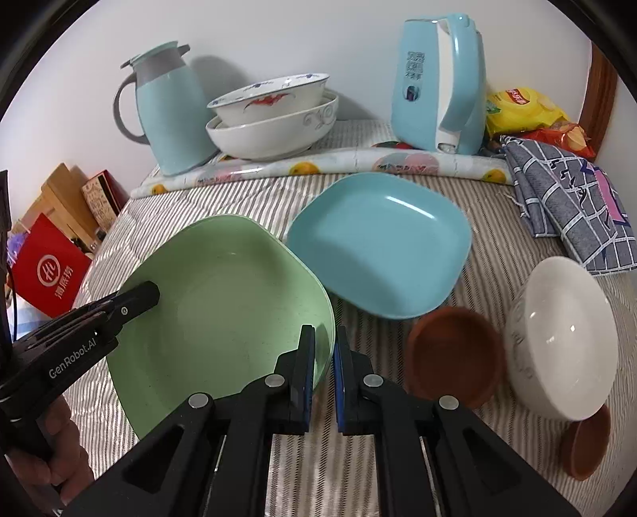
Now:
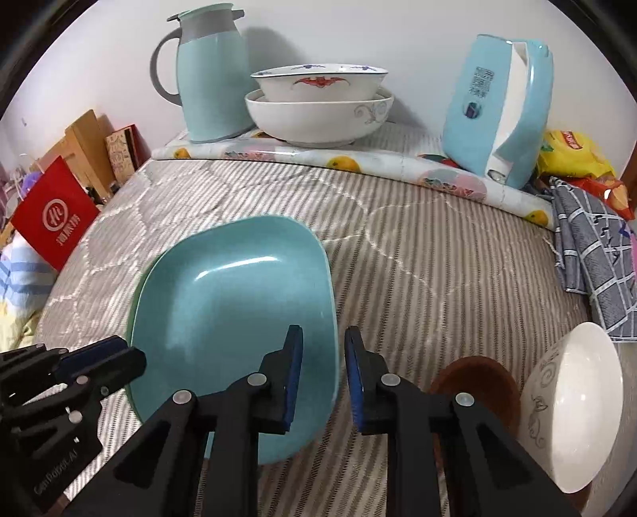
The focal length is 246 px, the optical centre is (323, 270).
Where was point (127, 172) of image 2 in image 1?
[108, 216]
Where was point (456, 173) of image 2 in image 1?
[407, 154]
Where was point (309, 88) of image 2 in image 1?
[260, 108]
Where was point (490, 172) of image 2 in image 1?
[439, 145]
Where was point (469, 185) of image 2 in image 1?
[421, 161]
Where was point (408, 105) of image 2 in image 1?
[357, 100]
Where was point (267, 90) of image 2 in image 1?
[223, 116]
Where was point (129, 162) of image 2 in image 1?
[108, 206]
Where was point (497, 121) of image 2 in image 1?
[435, 97]
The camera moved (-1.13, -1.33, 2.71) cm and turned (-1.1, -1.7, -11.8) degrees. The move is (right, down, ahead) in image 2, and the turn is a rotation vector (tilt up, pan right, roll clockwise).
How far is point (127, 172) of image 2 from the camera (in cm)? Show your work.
Match in image 1: (108, 216)
Lens distortion: too large to triangulate
Depth by eye ≈ 53.3 cm
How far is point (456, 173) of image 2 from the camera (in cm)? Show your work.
Match in image 1: (407, 154)
Lens distortion: too large to triangulate
Depth by eye ≈ 22.3 cm
